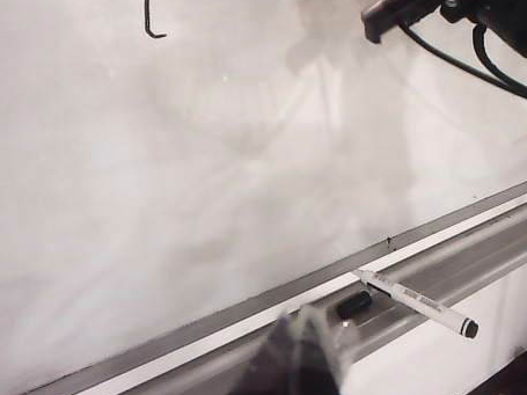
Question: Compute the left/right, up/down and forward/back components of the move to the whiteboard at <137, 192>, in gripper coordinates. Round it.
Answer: Left 0.13 m, then down 0.13 m, then forward 0.22 m

